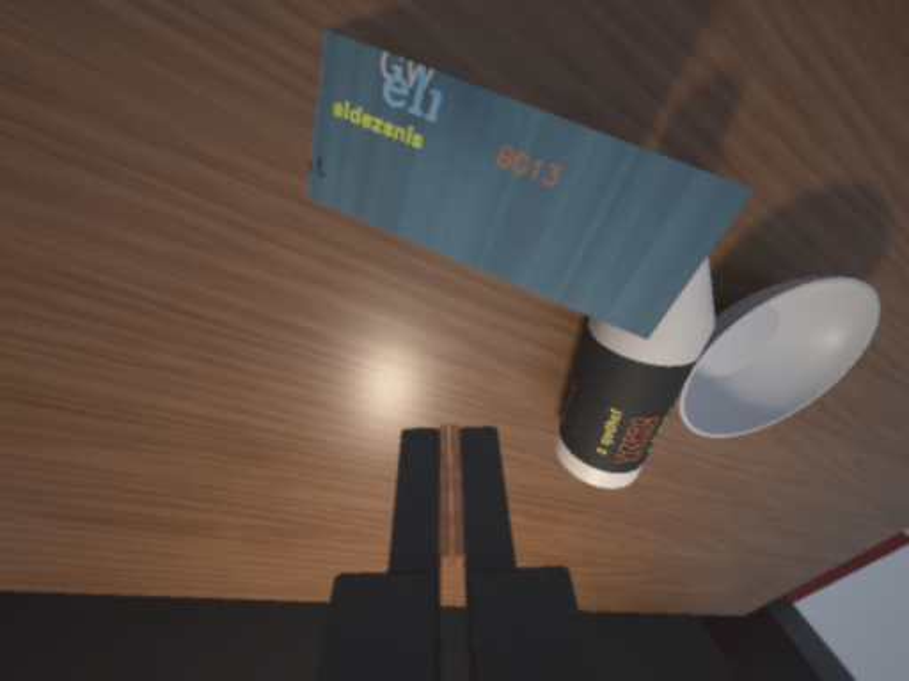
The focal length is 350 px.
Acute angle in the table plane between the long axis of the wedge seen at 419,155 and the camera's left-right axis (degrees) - 19 degrees
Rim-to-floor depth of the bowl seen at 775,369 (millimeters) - 30mm
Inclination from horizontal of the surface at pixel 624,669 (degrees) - 90 degrees
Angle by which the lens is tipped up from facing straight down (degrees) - 35 degrees
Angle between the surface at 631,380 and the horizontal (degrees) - 36 degrees
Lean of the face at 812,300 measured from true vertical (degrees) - 51 degrees
